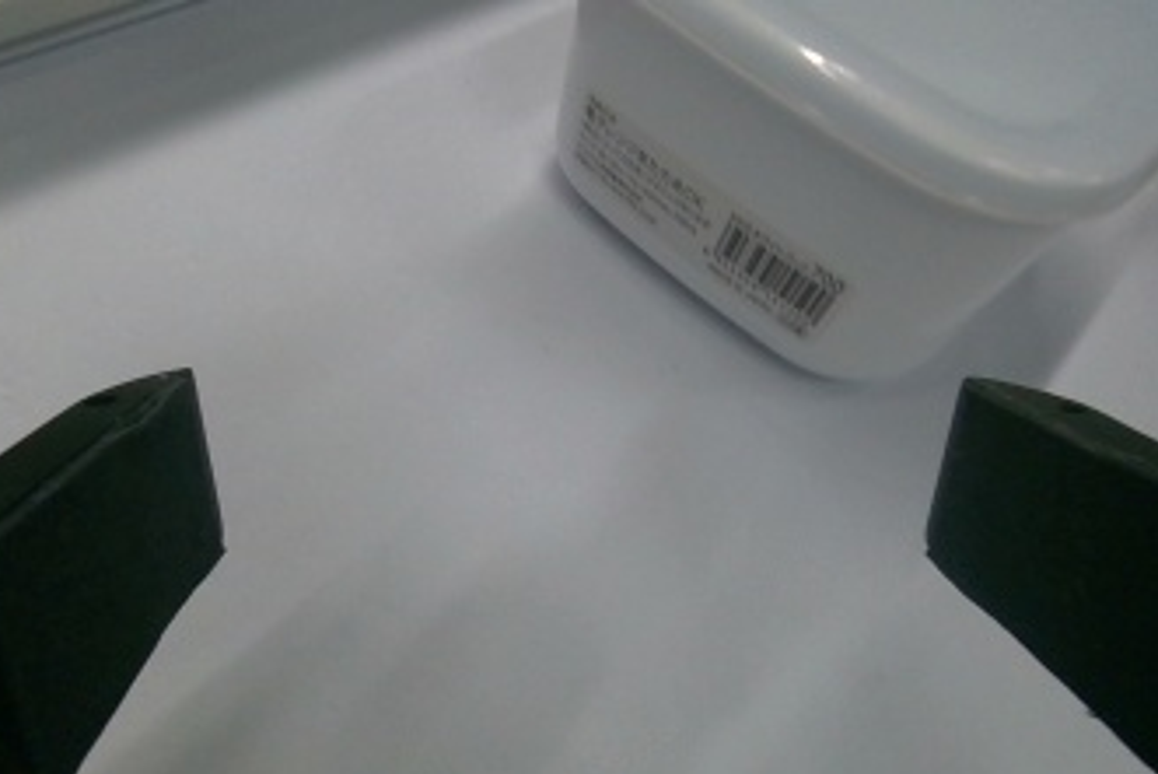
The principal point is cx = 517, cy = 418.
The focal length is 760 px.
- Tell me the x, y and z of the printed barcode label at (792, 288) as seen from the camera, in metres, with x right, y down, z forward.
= (0.054, -0.026, 0.150)
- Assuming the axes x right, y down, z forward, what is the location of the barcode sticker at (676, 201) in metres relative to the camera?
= (0.033, -0.045, 0.157)
